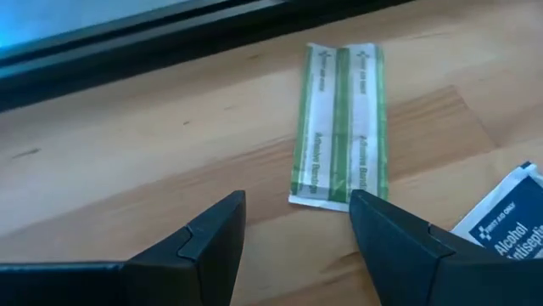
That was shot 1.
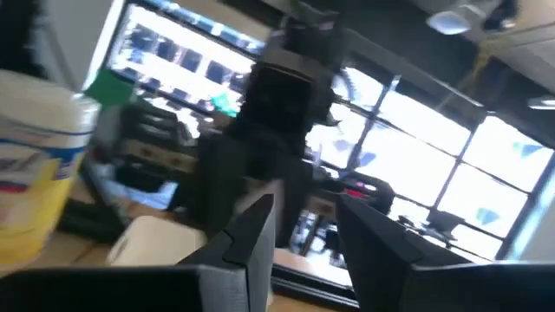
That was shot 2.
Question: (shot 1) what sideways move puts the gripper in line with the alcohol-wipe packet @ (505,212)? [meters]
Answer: 0.082 to the right

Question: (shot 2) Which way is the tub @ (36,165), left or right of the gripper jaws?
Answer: left

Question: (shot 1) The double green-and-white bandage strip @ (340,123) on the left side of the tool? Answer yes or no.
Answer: No.

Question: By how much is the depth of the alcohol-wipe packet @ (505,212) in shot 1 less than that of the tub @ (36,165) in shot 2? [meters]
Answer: 0.200

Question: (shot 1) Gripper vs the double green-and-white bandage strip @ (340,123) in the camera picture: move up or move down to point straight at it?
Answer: up

